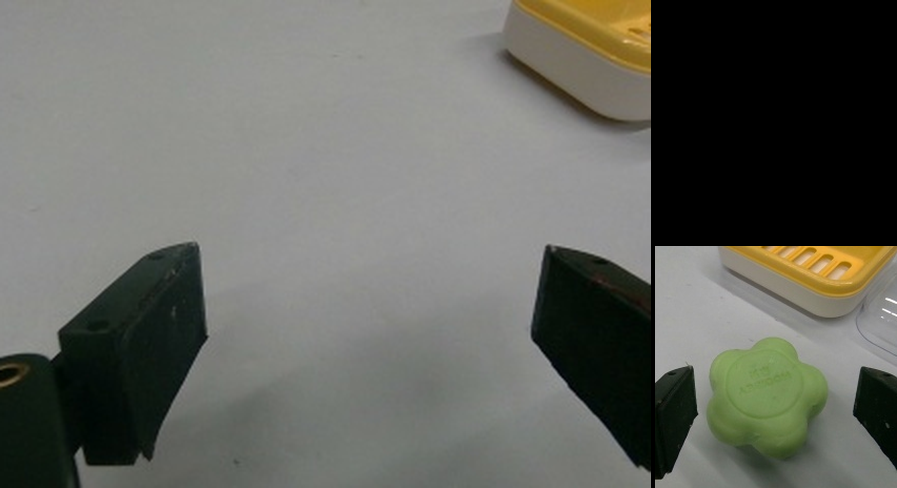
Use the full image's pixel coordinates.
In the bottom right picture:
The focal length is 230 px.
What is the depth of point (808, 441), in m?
0.132
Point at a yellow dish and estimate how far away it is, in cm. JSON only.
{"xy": [807, 277], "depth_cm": 15.2}
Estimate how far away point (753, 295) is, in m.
0.195
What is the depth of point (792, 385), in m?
0.112
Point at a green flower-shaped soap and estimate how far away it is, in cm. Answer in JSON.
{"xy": [768, 397], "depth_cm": 10.9}
